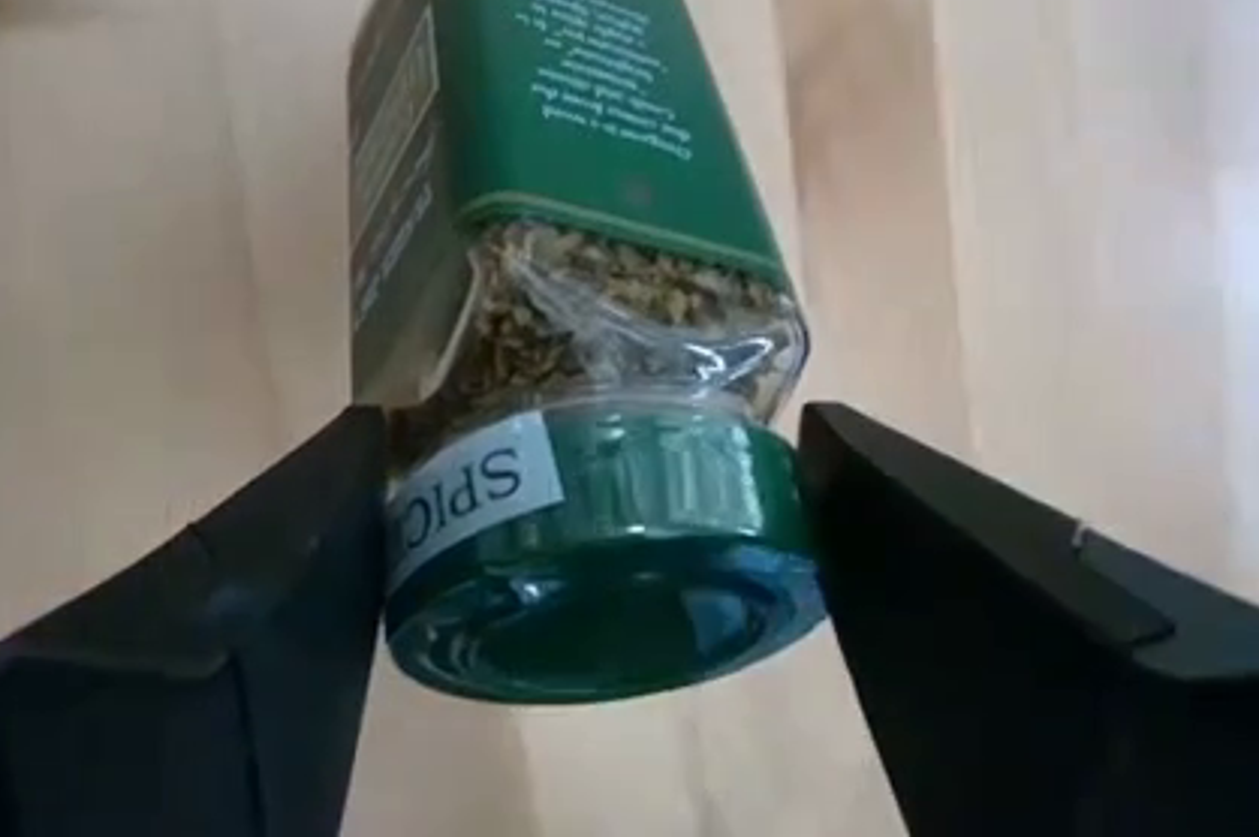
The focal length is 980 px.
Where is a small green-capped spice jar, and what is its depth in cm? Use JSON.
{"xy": [576, 314], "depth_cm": 9.4}
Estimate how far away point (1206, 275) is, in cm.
29.8
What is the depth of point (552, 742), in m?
0.251
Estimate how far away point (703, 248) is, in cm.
10.6
